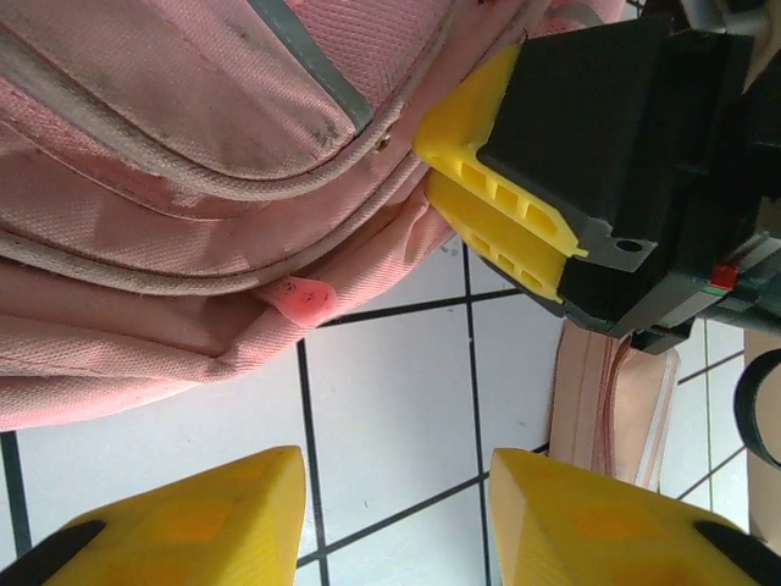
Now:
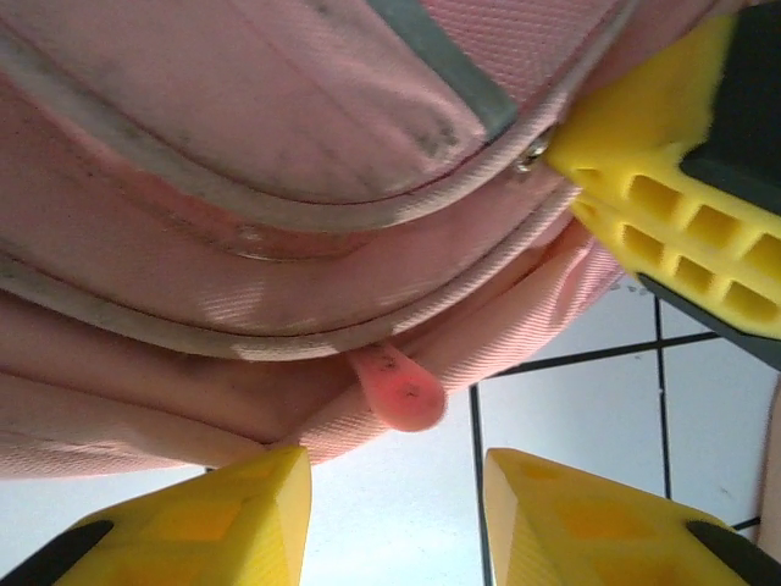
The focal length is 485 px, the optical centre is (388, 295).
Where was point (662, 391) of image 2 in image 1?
[471, 339]
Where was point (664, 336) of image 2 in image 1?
[472, 292]
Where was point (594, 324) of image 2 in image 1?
[416, 280]
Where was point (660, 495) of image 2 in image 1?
[473, 428]
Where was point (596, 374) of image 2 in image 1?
[418, 324]
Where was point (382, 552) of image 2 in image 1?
hidden
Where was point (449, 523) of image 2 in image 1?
hidden
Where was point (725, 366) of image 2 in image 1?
[522, 320]
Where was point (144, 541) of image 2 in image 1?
on the gripper
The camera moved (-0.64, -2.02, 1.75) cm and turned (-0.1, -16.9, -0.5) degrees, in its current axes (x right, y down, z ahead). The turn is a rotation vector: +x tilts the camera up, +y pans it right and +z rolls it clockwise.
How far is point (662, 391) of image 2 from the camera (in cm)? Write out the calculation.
In image 1: (471, 339)
Lens distortion: small
Corrected for the turn = (471, 339) rotated by (0.1, 16.9, 0.5) degrees = (631, 344)
Parallax in y = 344 - 391 = -47 px
Pixels from centre = 344 - 295 = 49 px
Depth = (focal length * move down - pixels from centre * move ahead) / parallax = (485 * (-2.02) - 49 * 1.75) / (-47) = (-979.7 - 85.75) / (-47) = -1065.45 / (-47) = 22.7 cm
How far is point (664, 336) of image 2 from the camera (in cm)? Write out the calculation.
In image 1: (472, 292)
Lens distortion: small
Corrected for the turn = (472, 292) rotated by (0.1, 16.9, 0.5) degrees = (632, 292)
Parallax in y = 292 - 336 = -44 px
Pixels from centre = 292 - 295 = -3 px
Depth = (focal length * move down - pixels from centre * move ahead) / parallax = (485 * (-2.02) - (-3) * 1.75) / (-44) = (-979.7 - (-5.25)) / (-44) = -974.45 / (-44) = 22.1 cm
